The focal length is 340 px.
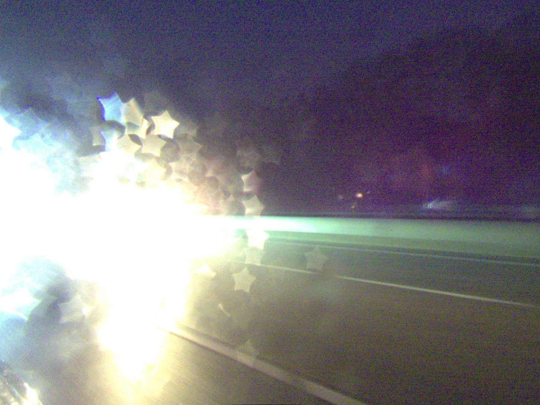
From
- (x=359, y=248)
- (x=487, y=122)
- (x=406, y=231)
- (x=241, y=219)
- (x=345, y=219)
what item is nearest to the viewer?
(x=406, y=231)

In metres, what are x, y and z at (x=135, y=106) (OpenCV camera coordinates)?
(-0.52, -0.36, 1.31)

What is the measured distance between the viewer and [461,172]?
3708 centimetres

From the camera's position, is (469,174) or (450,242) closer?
(450,242)

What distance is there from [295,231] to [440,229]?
18.4 feet

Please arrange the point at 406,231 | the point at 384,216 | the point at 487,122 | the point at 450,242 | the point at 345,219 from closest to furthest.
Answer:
the point at 450,242, the point at 406,231, the point at 345,219, the point at 384,216, the point at 487,122

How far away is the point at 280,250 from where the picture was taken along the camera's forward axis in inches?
422

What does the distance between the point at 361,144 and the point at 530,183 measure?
29.7 metres

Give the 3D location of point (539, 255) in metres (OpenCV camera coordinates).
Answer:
(6.90, 1.31, 8.62)

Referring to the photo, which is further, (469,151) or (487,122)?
(487,122)

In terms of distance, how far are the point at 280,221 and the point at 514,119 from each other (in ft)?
149

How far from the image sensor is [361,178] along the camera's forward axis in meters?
44.5

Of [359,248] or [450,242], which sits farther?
[359,248]

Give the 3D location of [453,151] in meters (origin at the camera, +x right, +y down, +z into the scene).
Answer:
(20.47, -5.52, 37.45)

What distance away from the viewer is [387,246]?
11.3 metres

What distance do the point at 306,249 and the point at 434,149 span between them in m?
33.2

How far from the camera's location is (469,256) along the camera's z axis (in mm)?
9661

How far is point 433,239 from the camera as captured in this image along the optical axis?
1046cm

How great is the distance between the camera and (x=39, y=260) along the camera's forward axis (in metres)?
9.59

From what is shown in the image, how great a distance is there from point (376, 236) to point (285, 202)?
37537 millimetres

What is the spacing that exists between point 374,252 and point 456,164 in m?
34.3

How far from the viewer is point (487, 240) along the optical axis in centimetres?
951

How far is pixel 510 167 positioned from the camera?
111ft
